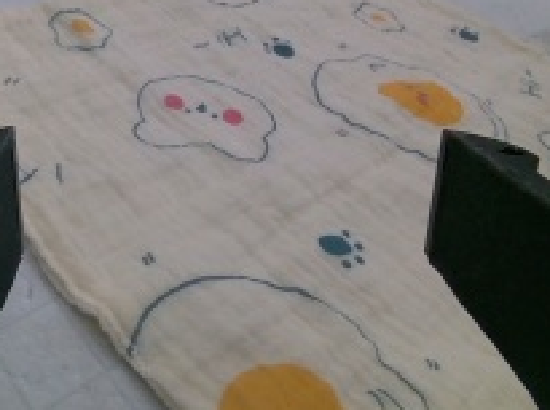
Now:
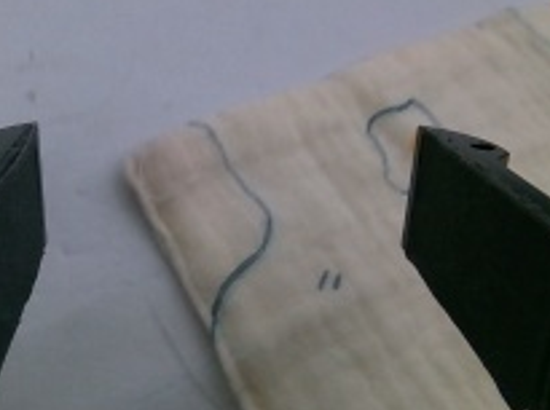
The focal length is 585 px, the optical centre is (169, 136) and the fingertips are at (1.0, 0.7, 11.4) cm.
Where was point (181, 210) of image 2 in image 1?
out of view
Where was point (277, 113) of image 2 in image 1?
out of view
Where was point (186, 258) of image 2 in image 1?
out of view
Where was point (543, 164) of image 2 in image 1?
[163, 38]
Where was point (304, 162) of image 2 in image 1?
[4, 35]
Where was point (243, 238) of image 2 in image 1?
out of view
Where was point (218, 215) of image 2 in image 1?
out of view
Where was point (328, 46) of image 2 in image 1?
out of view
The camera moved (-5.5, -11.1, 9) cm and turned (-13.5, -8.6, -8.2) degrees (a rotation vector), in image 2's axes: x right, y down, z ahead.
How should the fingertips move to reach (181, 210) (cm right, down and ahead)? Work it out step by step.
In image 1: out of view, so can't triangulate
Depth ~ 12.9 cm
Right of the camera = (x - centre x) * depth / focal length = (181 - 169) * 12.9 / 585 = 0.3 cm
Down from the camera = (y - centre y) * depth / focal length = (210 - 136) * 12.9 / 585 = 1.6 cm
From the fingertips = (right, down, depth) - fingertips = (0.3, 1.6, 12.9) - (1.0, 0.7, 11.4) = (-0.7, 0.9, 1.5) cm
Would closing now pinch that exact spot? maybe
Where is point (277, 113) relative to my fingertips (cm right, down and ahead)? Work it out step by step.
In image 1: out of view, so can't triangulate
Depth ~ 14.9 cm
Right of the camera = (x - centre x) * depth / focal length = (277 - 169) * 14.9 / 585 = 2.8 cm
Down from the camera = (y - centre y) * depth / focal length = (113 - 136) * 14.9 / 585 = -0.6 cm
From the fingertips = (right, down, depth) - fingertips = (2.8, -0.6, 14.9) - (1.0, 0.7, 11.4) = (1.8, -1.3, 3.5) cm
Would closing now pinch that exact spot? no
